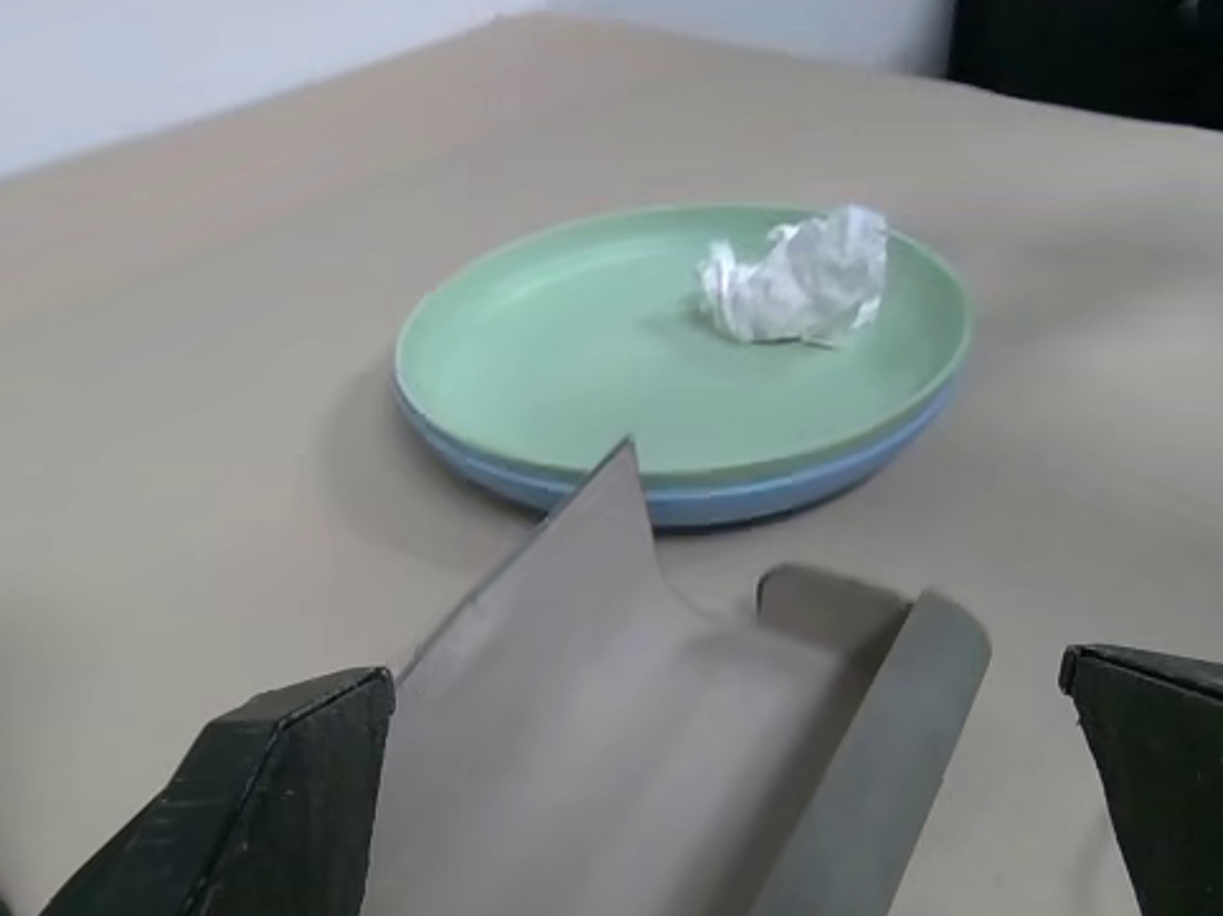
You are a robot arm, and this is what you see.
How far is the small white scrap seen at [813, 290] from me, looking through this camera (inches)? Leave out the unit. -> 14.0
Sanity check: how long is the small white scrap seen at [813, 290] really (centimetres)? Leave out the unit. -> 6.5
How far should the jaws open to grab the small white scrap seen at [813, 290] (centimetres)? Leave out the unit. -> 4.5
